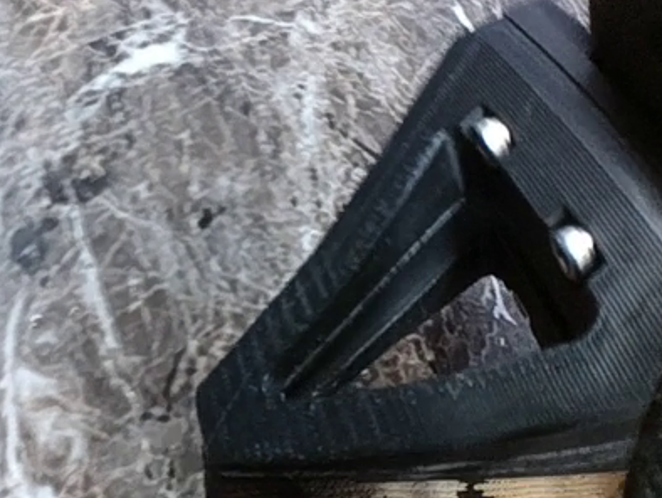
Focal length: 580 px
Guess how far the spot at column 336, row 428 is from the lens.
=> 7.7 centimeters
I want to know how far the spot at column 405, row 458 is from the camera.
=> 7.2 centimeters
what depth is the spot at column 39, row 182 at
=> 10.6 centimeters
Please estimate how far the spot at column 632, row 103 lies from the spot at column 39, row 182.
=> 10.7 centimeters
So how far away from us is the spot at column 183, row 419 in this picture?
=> 10.3 centimeters
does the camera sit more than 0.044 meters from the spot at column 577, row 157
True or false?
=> true
